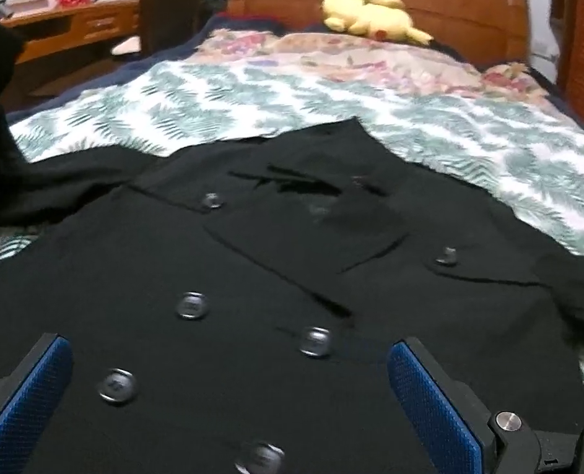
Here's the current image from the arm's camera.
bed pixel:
(x=458, y=115)
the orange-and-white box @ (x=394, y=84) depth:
no orange-and-white box visible
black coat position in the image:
(x=241, y=313)
